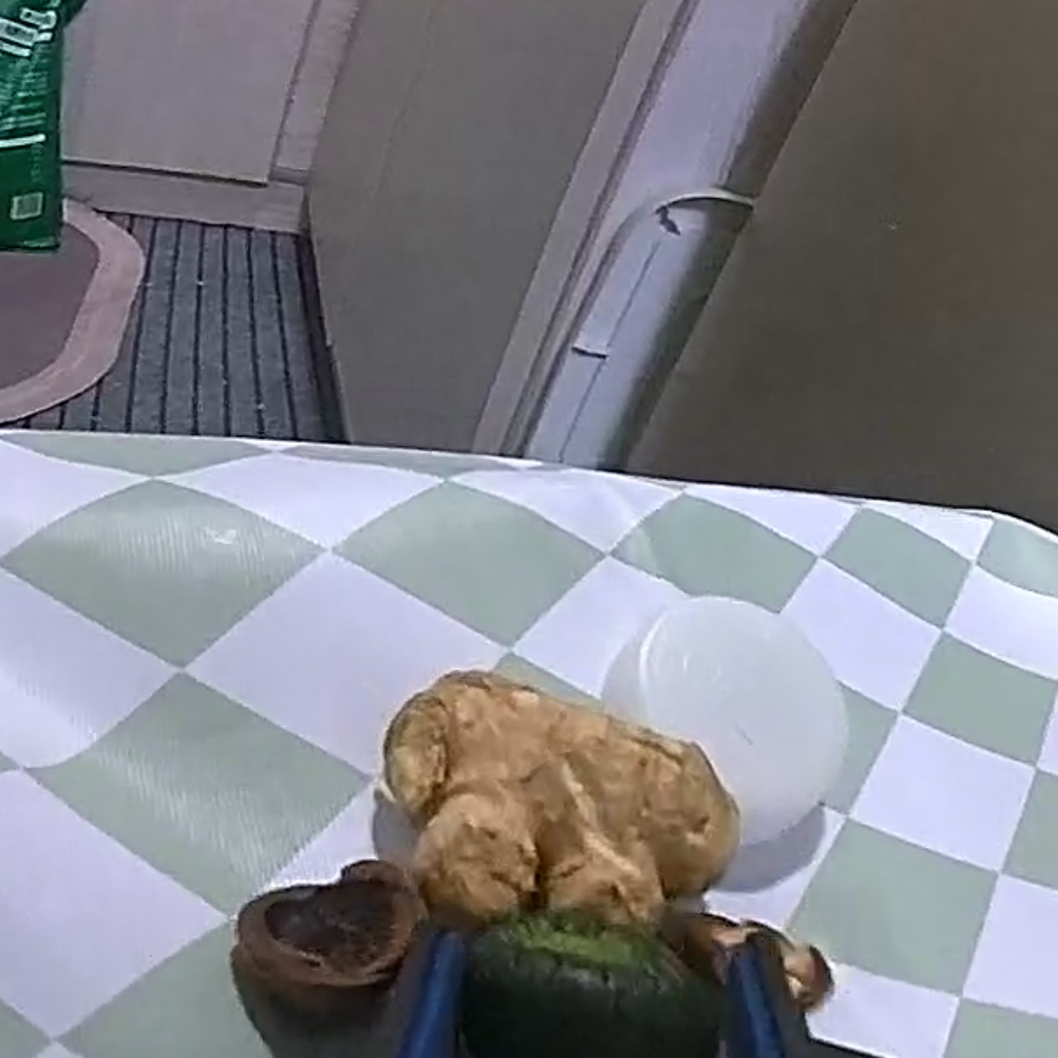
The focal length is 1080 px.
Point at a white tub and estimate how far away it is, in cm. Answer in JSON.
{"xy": [733, 703], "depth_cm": 16.3}
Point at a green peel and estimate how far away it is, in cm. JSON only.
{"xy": [593, 1018], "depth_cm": 10.4}
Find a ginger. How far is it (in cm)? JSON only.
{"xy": [558, 808], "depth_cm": 13.2}
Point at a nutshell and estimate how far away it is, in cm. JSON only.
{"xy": [322, 931], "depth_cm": 11.5}
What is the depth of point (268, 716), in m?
0.141
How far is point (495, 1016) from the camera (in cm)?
10.7
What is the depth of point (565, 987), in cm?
10.5
